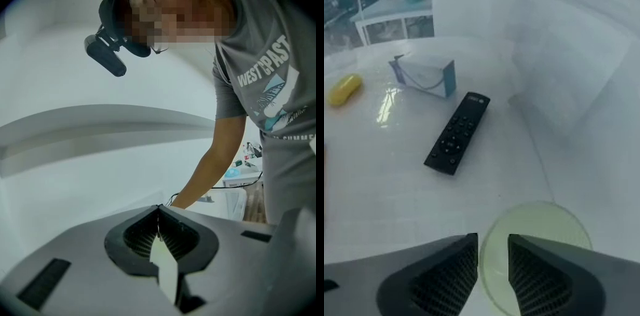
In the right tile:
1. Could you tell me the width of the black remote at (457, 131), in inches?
1.6 in.
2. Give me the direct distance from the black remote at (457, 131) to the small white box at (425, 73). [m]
0.123 m.
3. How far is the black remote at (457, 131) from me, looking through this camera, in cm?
22.9 cm.
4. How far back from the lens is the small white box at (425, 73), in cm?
24.5 cm.
